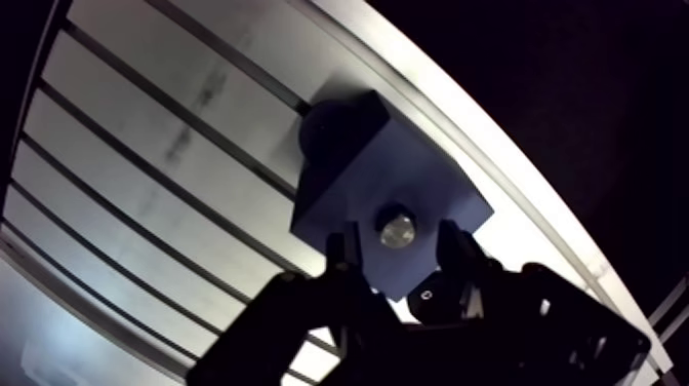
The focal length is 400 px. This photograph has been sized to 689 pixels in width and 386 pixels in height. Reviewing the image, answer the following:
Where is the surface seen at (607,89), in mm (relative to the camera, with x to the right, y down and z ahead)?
(857, -331, 960)

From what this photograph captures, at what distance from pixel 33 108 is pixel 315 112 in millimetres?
219

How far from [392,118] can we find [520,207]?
15.4 cm

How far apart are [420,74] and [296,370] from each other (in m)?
0.28

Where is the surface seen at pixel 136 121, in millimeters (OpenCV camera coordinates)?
(-130, -51, 240)

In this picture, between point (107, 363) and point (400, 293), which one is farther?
point (107, 363)

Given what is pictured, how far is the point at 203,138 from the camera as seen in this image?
0.24 metres

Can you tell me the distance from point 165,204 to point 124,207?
0.04 metres

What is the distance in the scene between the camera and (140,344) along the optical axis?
12.96 inches

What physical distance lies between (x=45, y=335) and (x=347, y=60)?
40.3 cm

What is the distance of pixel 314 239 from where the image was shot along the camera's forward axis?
19.5 centimetres

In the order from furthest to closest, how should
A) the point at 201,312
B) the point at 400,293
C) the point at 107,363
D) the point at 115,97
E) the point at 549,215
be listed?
the point at 107,363 > the point at 201,312 > the point at 549,215 > the point at 115,97 > the point at 400,293

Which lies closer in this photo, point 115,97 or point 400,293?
point 400,293

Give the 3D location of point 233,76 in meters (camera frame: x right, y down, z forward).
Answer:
(-0.059, -0.074, 0.228)

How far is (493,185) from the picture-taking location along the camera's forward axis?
0.847 feet

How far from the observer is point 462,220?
7.45 inches

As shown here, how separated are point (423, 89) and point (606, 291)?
27.2cm

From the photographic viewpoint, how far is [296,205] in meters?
0.21

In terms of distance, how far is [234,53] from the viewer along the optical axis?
22.7cm

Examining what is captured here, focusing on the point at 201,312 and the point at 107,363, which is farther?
the point at 107,363

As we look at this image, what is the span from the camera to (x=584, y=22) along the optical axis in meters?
0.87

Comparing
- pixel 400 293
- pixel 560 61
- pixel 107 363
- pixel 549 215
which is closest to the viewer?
pixel 400 293

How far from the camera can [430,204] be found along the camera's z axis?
18.6cm
